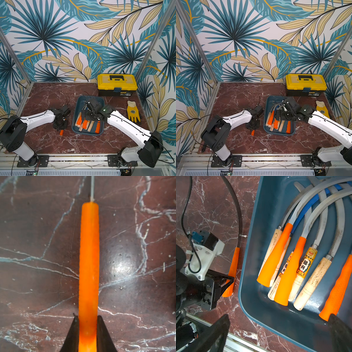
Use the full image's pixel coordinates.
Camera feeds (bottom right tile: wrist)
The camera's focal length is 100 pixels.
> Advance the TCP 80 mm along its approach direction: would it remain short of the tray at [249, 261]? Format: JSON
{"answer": true}
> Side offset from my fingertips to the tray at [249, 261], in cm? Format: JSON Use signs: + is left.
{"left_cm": 6.8}
